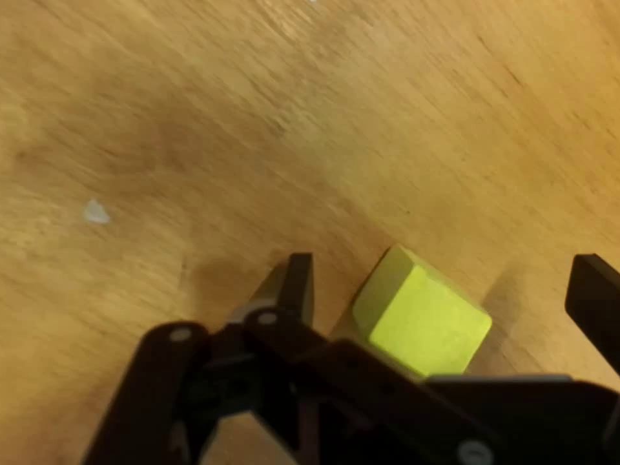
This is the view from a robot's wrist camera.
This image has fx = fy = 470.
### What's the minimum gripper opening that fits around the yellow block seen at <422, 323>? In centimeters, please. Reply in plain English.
About 3.1 cm.

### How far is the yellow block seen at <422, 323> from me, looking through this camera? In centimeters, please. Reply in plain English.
I'd estimate 15.8 cm.

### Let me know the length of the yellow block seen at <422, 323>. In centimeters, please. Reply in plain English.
Somewhere around 4.6 cm.

